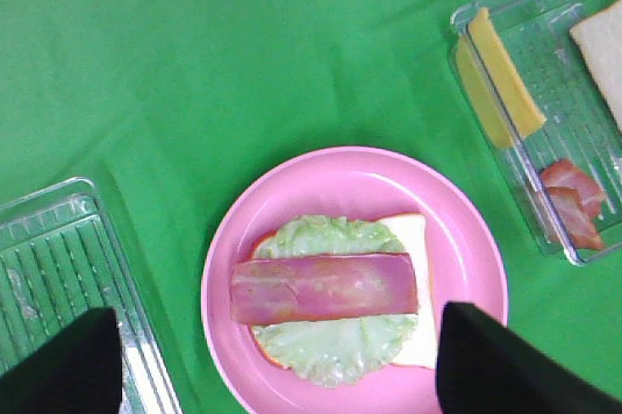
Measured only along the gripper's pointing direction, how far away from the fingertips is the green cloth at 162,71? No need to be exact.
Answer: 34 centimeters.
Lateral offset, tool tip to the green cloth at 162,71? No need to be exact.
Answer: 8 centimeters left.
